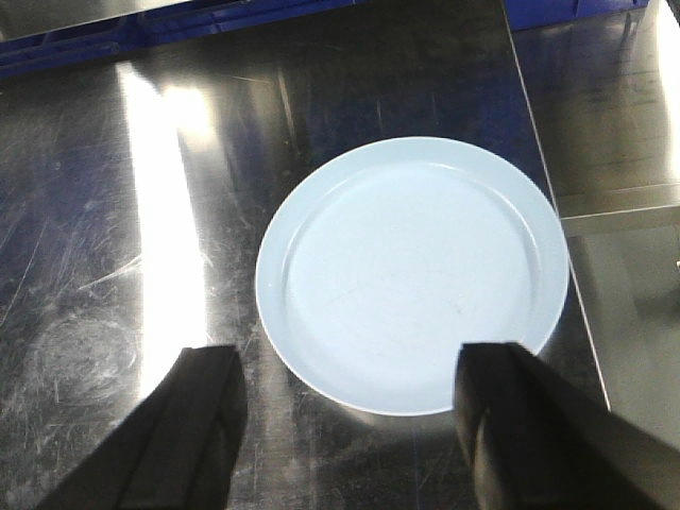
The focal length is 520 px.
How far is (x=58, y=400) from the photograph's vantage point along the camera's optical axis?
1.114 ft

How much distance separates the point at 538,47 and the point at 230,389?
106.6 cm

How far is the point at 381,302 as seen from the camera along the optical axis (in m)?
0.322

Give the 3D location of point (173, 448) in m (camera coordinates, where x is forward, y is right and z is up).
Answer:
(0.078, -0.024, -0.031)

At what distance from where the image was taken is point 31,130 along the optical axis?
49.4 cm

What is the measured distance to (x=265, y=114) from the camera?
0.439 meters

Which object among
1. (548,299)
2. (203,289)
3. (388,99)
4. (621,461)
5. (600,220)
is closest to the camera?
(621,461)

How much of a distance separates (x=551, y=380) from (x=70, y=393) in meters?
0.334

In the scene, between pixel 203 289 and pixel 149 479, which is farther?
pixel 203 289

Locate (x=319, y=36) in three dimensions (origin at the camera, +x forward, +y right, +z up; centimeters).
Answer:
(47.5, -1.8, 17.9)

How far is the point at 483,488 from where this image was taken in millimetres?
88

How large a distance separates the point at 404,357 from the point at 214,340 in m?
0.123

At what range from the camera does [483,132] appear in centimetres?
37.8

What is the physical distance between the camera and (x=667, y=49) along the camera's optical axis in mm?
921

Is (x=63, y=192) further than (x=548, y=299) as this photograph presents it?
Yes

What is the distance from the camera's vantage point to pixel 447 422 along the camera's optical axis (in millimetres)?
284

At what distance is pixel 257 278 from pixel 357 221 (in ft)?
0.255

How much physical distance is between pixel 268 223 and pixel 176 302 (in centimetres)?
8.3

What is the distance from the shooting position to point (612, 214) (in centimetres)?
76.7

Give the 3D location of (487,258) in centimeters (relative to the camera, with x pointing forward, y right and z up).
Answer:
(32.1, 9.0, -1.4)

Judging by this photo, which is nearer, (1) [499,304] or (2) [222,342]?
(1) [499,304]

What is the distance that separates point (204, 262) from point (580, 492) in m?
0.328

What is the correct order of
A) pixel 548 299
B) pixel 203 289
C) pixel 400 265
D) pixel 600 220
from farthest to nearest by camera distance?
pixel 600 220, pixel 203 289, pixel 400 265, pixel 548 299
